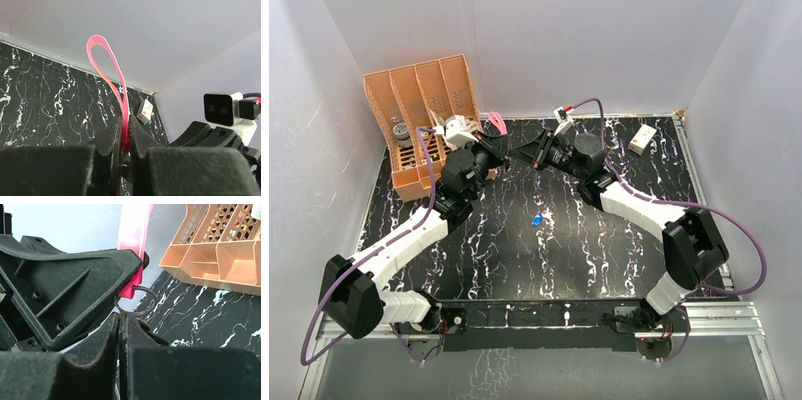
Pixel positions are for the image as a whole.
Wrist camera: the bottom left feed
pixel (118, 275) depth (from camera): 0.129 m.
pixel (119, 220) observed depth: 0.626 m.
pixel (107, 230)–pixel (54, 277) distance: 0.519 m.
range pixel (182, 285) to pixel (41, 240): 0.454 m.
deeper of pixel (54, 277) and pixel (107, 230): Pixel (107, 230).
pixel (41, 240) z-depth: 0.199 m.
